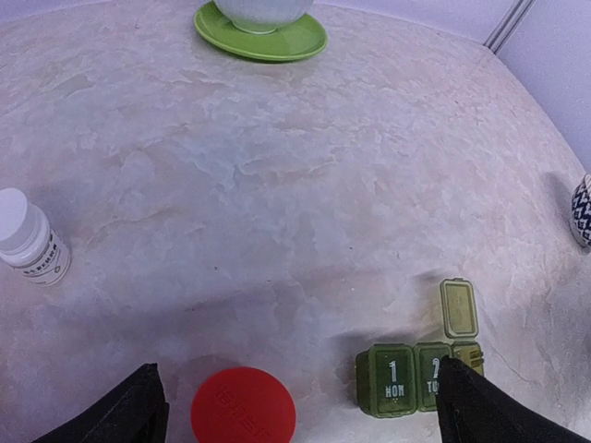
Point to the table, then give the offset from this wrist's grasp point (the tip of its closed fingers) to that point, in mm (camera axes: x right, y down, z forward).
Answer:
(277, 185), offset (-15, -76, 133)

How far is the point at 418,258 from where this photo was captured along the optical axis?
0.754 feet

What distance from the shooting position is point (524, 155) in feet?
1.219

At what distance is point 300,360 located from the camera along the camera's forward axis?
17.3 centimetres

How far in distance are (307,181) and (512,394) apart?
234mm

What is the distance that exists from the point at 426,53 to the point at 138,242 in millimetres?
475

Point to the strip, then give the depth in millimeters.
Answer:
(415, 377), 159 millimeters

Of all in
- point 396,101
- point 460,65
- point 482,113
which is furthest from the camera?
point 460,65

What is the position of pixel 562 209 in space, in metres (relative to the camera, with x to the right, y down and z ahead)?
(0.362, -0.016, 0.341)

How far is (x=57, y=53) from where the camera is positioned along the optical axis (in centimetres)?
24.2

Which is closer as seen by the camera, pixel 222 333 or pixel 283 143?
pixel 222 333

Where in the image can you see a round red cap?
[243,406]

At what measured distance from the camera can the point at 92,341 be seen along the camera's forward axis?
145 millimetres

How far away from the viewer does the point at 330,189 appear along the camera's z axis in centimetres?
23.9

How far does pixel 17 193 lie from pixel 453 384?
0.624 feet

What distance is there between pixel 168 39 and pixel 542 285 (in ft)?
1.502

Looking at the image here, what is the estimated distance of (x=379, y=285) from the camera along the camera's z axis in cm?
21.0

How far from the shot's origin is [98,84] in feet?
0.766

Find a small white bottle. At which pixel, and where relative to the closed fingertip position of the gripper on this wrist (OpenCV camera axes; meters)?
(28,242), offset (-0.128, -0.041, 0.023)

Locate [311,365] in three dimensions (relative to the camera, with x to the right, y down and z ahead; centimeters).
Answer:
(0.8, 8.1, 17.2)

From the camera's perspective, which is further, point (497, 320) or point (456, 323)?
point (497, 320)
